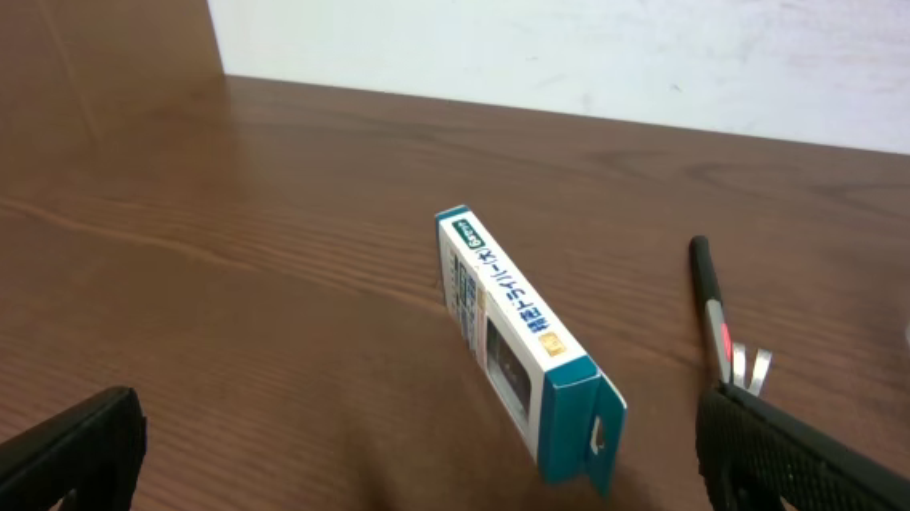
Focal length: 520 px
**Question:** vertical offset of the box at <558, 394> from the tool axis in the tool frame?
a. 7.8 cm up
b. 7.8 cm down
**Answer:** b

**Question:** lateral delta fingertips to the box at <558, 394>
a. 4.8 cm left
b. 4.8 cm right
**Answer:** b

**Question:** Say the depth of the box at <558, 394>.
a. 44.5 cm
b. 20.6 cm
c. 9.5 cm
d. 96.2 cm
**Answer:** b

